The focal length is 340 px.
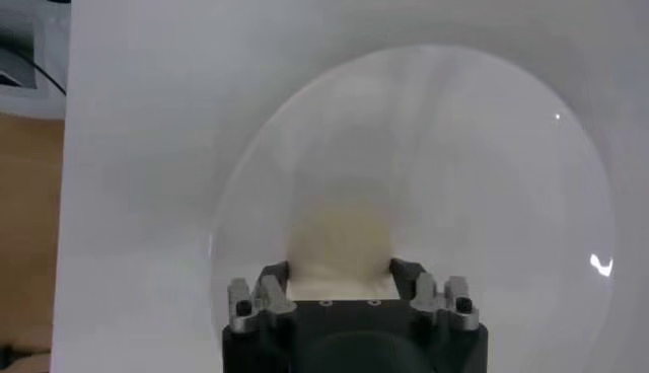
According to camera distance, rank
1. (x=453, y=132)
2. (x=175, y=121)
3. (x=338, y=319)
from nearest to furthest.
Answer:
1. (x=338, y=319)
2. (x=175, y=121)
3. (x=453, y=132)

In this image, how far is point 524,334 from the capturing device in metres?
0.279

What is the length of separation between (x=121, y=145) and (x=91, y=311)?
0.113 metres

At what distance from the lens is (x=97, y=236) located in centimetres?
21.7

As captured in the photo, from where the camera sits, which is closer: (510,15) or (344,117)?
(344,117)

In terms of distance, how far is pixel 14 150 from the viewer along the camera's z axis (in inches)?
32.36

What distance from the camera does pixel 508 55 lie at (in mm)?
254

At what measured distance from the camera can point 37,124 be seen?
0.819 meters

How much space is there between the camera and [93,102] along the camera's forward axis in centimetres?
20.9

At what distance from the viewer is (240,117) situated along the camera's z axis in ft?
0.740

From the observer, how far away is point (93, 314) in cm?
22.1

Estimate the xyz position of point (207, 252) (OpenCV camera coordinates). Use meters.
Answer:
(-0.083, 0.041, 0.230)

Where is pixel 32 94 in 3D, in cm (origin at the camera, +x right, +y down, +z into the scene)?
(-57.7, -19.2, 64.9)

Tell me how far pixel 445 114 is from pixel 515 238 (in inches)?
4.64

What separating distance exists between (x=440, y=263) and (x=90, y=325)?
25.2 centimetres

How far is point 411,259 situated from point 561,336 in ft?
0.517

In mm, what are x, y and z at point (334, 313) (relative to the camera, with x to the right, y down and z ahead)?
(3, 56, 155)

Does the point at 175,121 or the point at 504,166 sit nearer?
the point at 175,121

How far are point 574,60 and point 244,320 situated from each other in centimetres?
30.9

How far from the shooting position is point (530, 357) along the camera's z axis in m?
0.282

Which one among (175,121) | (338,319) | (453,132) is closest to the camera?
(338,319)

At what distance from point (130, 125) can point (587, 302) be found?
38.3 cm

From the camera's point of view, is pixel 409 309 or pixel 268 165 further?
pixel 268 165
